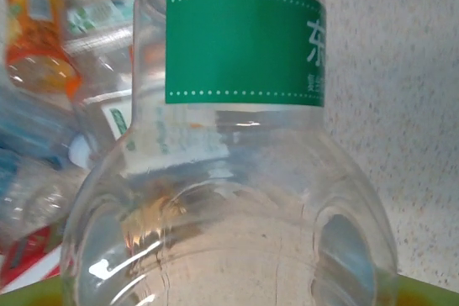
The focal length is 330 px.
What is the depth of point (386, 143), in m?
0.299
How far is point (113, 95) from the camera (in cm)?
24.3
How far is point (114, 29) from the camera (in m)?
0.303
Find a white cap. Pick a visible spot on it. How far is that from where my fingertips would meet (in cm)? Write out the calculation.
Where the fingertips would meet: pixel (224, 272), depth ≈ 9.3 cm
White cap: pixel (79, 149), depth ≈ 28.3 cm
Ahead = object depth - fingertip depth = 28.3 - 9.3 = 19.0 cm
Right of the fingertips ≈ -12.2 cm
Down from the fingertips ≈ -3.6 cm
Distance = sqrt(ahead^2 + right^2 + down^2) = sqrt(19.0^2 + (-12.2)^2 + (-3.6)^2) = 22.9 cm
